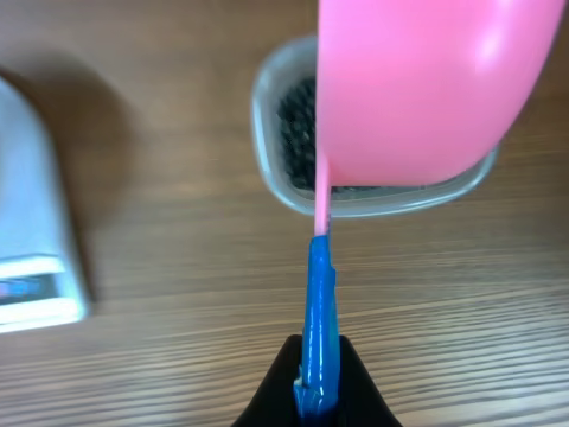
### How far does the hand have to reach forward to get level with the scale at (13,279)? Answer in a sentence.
In the pointing direction, the distance still to close between the jaws and the scale is 17.9 cm.

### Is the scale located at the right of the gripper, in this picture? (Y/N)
N

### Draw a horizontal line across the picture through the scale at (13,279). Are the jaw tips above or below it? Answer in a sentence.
The jaw tips appear below the scale at (13,279) in the picture.

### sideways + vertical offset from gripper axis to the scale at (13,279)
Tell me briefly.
Go 24.4 cm to the left and 10.2 cm down.

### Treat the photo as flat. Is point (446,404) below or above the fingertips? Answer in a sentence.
Point (446,404) appears below the fingertips in the photo.

